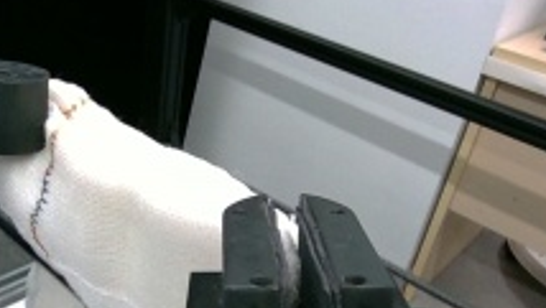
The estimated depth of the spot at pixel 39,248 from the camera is 0.17 m.
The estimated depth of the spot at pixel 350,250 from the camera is 0.09 m.
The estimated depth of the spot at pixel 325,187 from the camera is 1.62 m.
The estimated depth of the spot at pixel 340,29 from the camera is 1.44 m.
